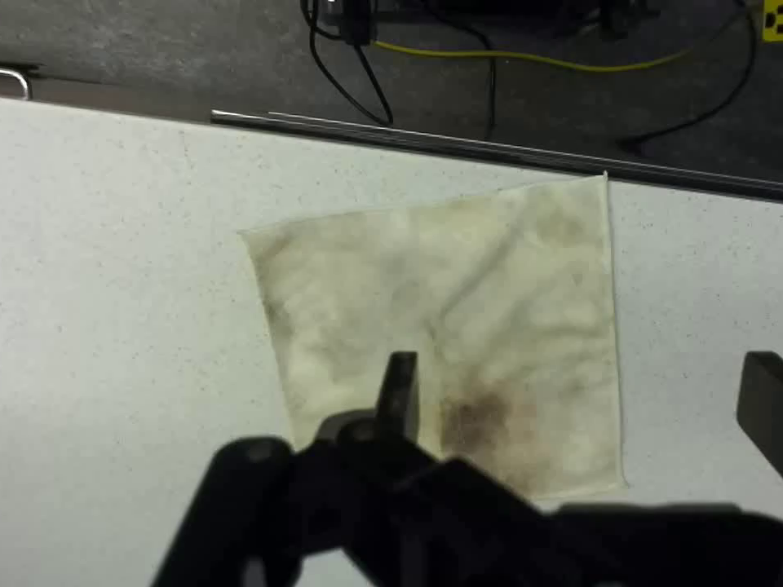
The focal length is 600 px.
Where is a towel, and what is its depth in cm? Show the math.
Pixel: (459, 285)
Opposite edges: (279, 379), (617, 331)
Size in pixels = √((617 − 279)² + (379 − 331)²) = 341 px
Actual size ≈ 29.3 cm
Distance = focal length × actual size / size in pixels = 600 × 29.3 / 341 = 51.6 cm
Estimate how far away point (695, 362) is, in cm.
51.4
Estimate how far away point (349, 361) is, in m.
0.514
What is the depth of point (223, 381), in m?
0.520
